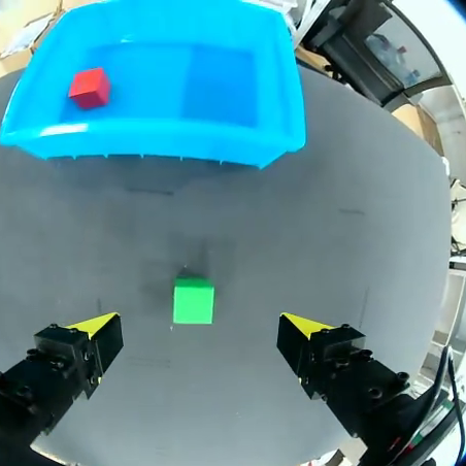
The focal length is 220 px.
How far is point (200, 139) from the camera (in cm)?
13.1
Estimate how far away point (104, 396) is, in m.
0.175
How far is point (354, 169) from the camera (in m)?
0.199
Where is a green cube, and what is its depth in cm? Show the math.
Pixel: (194, 302)
Endpoints: (173, 300), (213, 300)
Apparent span = 213 - 173 = 40 px
True span ≈ 2.9 cm
Distance from the camera = focal length · true span / apparent span = 220 · 2.9 / 40 = 15.9 cm
